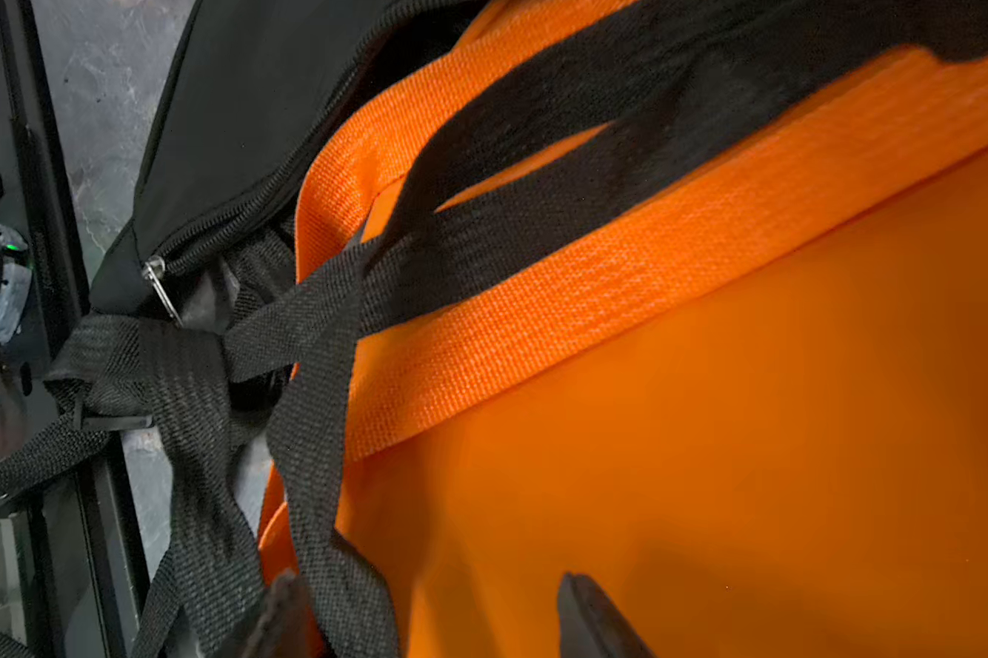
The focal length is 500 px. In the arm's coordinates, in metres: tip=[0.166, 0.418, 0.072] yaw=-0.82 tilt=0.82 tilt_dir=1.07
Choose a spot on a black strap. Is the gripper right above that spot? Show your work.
Black strap: pixel (322, 493)
Where the gripper would land: (478, 572)
Offset right in the picture ~ -0.033 m
Offset up in the picture ~ 0.017 m
Picture right, in the arm's axes = (cos(yaw), sin(yaw)) = (cos(-0.82), sin(-0.82)) = (0.682, -0.731)
Picture up, in the arm's axes = (-sin(yaw), cos(yaw)) = (0.731, 0.682)
Move = offset right * picture right + offset up * picture up = -0.033 * (0.682, -0.731) + 0.017 * (0.731, 0.682) = (-0.010, 0.036) m
Goal = tip + move = (0.166, 0.418) + (-0.010, 0.036) = (0.156, 0.454) m
Distance to move = sqrt((-0.010)**2 + 0.036**2) = 0.037 m
Lined up (within 0.02 m)? 0.037 >= 0.02, so no
